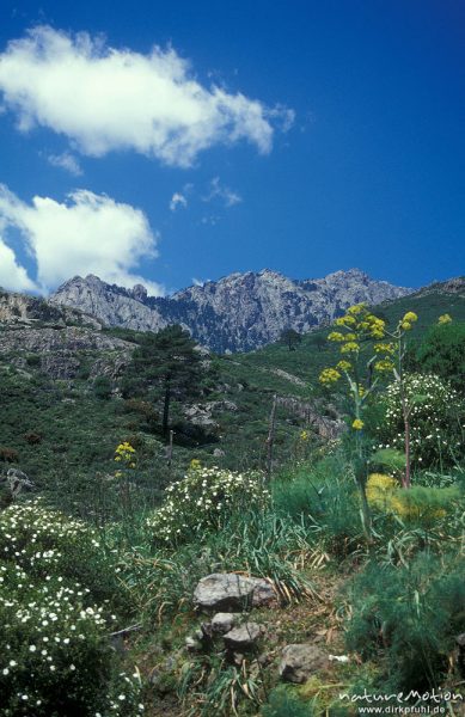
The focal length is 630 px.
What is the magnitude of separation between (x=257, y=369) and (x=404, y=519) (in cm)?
6383

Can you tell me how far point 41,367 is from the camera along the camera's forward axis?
50.2 m

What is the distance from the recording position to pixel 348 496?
19.7 feet

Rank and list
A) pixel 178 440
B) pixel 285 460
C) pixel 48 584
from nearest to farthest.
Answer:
pixel 48 584
pixel 285 460
pixel 178 440

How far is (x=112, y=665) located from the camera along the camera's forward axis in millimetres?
5008

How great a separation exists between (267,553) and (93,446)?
2914 centimetres

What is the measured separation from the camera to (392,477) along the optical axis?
7.34m

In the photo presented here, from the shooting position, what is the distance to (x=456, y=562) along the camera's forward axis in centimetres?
430

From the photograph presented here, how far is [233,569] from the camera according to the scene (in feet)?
18.9

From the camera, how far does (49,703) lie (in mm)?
4547

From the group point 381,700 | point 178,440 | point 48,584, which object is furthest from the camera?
point 178,440

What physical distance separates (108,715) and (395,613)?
2340 millimetres

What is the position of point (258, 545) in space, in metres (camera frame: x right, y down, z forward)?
(0.25, 1.78, 6.01)

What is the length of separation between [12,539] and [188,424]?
119ft

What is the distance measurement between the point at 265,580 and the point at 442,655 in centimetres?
191

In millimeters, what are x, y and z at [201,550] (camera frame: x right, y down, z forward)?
(-305, 1881, 6188)

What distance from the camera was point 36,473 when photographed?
28.4m

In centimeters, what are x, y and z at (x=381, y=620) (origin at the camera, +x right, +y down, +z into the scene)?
(94, 165, 396)

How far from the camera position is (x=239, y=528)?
633 centimetres

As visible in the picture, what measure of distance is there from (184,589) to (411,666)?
251 centimetres

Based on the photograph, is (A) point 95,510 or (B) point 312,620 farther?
(A) point 95,510

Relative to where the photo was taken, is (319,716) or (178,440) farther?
(178,440)

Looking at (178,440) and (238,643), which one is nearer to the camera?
(238,643)
